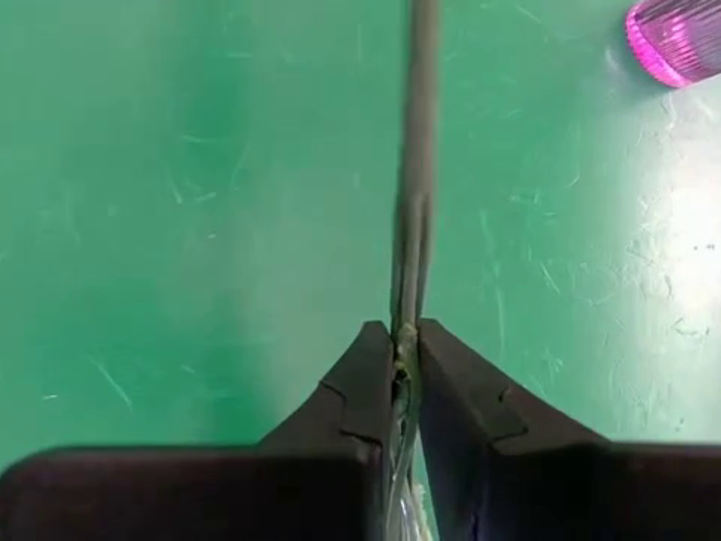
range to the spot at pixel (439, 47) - 24.8cm
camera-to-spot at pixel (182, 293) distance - 18.6cm
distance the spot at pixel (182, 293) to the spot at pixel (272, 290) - 3.6cm
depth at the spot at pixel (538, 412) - 6.7cm
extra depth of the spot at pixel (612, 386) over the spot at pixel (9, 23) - 11.7cm
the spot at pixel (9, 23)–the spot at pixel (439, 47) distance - 18.5cm
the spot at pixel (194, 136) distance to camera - 19.2cm
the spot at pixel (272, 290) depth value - 20.2cm
